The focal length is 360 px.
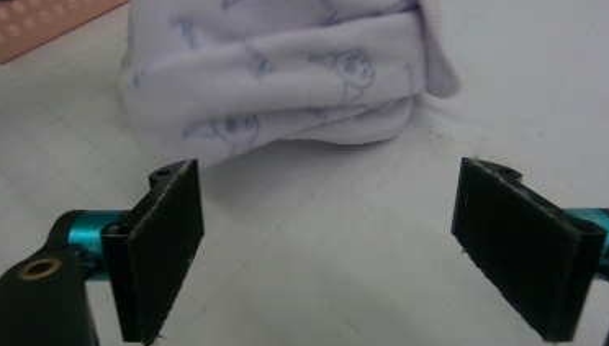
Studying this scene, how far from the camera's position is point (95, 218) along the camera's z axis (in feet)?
0.240

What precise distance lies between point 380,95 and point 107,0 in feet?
1.122

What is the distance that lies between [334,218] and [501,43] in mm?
183

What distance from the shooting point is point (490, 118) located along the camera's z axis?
0.657ft

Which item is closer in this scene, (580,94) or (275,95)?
(275,95)

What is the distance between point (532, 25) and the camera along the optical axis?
25.9 centimetres

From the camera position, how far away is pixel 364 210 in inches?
6.66

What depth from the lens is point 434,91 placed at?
0.625 feet

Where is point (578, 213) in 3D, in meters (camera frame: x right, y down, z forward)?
(0.059, 0.009, 0.078)

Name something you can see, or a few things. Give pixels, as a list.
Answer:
- cloth (288,61)

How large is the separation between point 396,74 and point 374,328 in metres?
0.114

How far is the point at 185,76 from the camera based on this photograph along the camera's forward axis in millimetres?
142

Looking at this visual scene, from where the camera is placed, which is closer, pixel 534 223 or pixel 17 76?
pixel 534 223

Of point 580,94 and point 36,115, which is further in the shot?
point 36,115

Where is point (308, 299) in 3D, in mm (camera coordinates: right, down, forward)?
(2, 51, 144)

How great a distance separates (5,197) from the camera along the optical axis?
0.663ft

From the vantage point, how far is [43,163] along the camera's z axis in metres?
0.219

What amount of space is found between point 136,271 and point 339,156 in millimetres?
143
